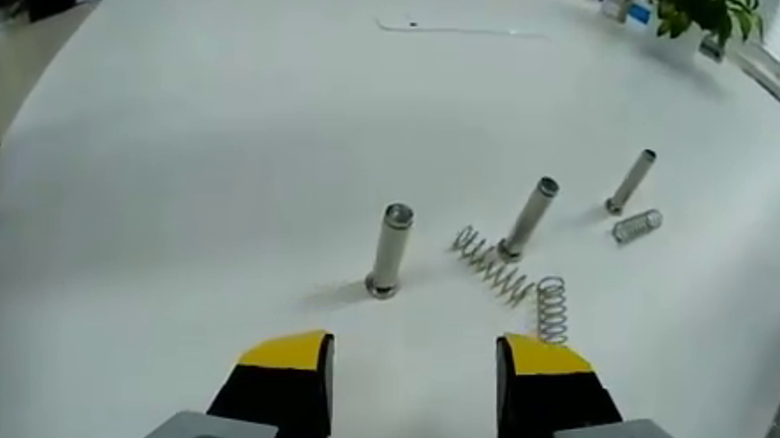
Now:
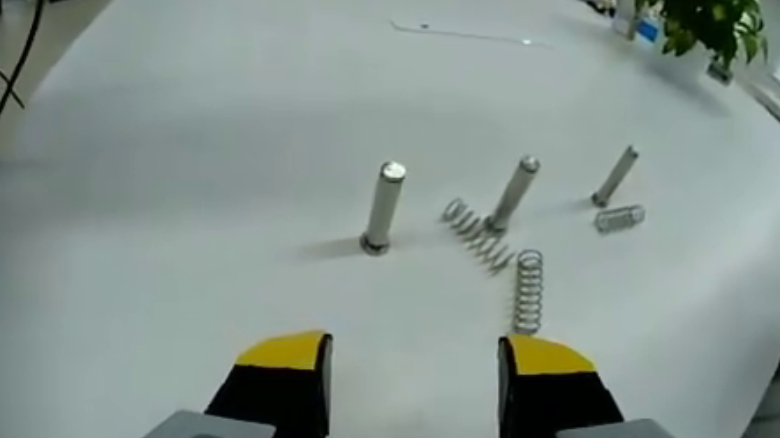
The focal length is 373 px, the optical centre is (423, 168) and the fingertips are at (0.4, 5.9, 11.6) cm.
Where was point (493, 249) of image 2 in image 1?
[511, 278]
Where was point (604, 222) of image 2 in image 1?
[622, 231]
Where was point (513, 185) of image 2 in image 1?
[529, 209]
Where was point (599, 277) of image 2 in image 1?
[621, 294]
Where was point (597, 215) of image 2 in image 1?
[615, 225]
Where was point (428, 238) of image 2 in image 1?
[439, 272]
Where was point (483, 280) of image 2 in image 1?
[502, 313]
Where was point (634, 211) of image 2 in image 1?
[651, 217]
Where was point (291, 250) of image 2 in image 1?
[291, 299]
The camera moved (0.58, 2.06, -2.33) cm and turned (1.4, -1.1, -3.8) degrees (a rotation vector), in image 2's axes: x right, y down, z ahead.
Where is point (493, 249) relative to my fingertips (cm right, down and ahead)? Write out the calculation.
In image 1: (511, 278)
Lens distortion: too large to triangulate
Depth ≈ 22.9 cm
Right of the camera ≈ 4.5 cm
Down from the camera ≈ 5.1 cm
Offset = (right, down, depth) − fingertips = (4.5, 5.1, 22.9) − (0.4, 5.9, 11.6) = (4.1, -0.8, 11.3) cm
Would closing now pinch that exact spot? no
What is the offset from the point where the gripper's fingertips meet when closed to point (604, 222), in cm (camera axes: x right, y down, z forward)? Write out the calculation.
In image 1: (622, 231)
Lens distortion: too large to triangulate
Depth ≈ 26.5 cm
Right of the camera ≈ 14.2 cm
Down from the camera ≈ 4.2 cm
Offset = (right, down, depth) − fingertips = (14.2, 4.2, 26.5) − (0.4, 5.9, 11.6) = (13.8, -1.7, 14.9) cm
Would closing now pinch that exact spot? no
